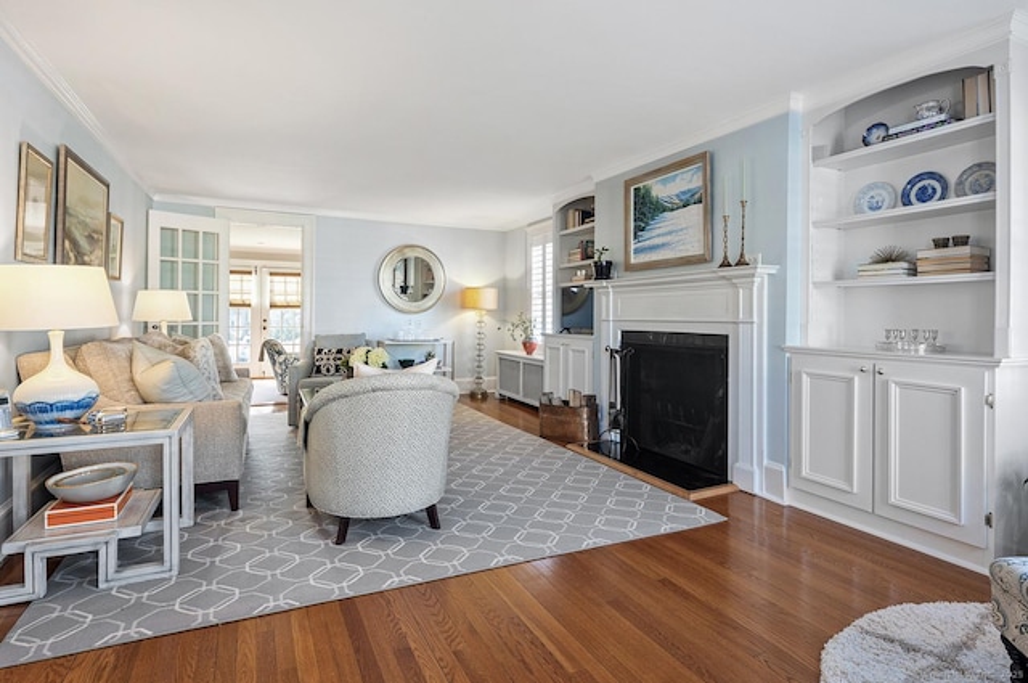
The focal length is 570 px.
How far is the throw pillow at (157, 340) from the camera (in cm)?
447.7
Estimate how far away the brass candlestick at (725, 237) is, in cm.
380.4
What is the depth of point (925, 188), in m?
3.023
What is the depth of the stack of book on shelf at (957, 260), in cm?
278.4
